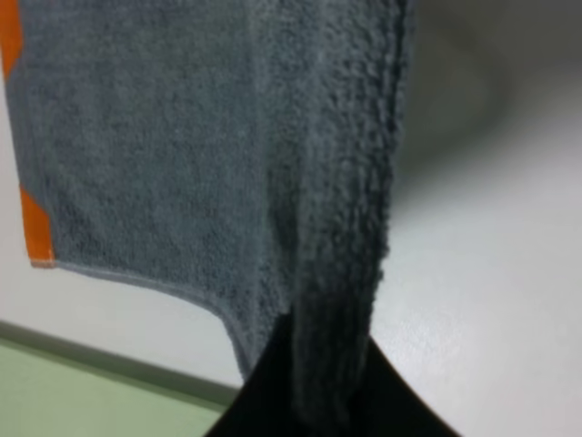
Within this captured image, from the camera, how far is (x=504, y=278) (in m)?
0.242

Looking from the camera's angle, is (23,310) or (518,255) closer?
(518,255)

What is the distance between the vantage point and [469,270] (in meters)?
0.248

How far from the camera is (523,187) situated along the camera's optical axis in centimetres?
23.2

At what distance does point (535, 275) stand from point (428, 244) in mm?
46

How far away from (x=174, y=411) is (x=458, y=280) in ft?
0.621

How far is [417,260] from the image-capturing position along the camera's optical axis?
0.256 meters

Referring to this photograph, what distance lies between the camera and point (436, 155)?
9.51 inches

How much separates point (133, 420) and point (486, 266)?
23.6 centimetres

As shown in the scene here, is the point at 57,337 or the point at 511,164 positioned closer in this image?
the point at 511,164

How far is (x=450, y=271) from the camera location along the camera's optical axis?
251mm

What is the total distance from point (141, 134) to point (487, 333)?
0.633 feet

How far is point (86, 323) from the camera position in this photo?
352 mm

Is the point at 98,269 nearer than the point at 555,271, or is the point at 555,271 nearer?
the point at 555,271

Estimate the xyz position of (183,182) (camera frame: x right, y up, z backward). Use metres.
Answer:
(-0.056, 0.017, -0.281)

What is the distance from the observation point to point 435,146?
0.241 metres

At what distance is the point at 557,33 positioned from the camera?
0.703 ft

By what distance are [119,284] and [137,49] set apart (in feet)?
0.460

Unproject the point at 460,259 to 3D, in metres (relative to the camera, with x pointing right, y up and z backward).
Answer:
(0.075, -0.019, -0.248)

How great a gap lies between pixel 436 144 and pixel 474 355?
0.320 feet

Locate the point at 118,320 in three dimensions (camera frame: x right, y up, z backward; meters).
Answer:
(-0.107, -0.063, -0.341)
